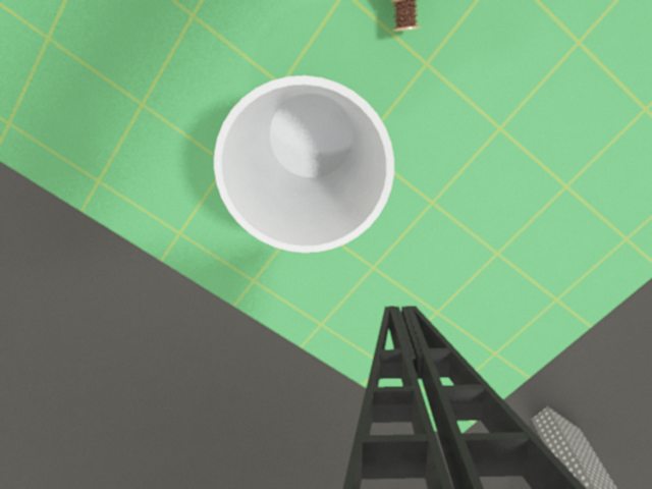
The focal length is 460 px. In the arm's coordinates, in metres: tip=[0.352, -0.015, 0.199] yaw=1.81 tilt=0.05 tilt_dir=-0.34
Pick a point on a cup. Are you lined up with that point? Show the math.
Cup: at (304, 164)
Where the gripper would land: (370, 192)
Error right in the picture ~ -0.040 m
Error up in the picture ~ 0.018 m
Picture right, in the arm's axes = (cos(yaw), sin(yaw)) = (cos(1.81), sin(1.81)) = (-0.237, 0.972)
Picture up, in the arm's axes = (-sin(yaw), cos(yaw)) = (-0.972, -0.237)
Move = error right * picture right + error up * picture up = -0.040 * (-0.237, 0.972) + 0.018 * (-0.972, -0.237) = (-0.008, -0.043) m
Target = tip + move = (0.352, -0.015) + (-0.008, -0.043) = (0.344, -0.058) m
Length of the move = sqrt((-0.008)**2 + (-0.043)**2) = 0.044 m
Lined up (within 0.02 m)? 0.044 >= 0.02, so no
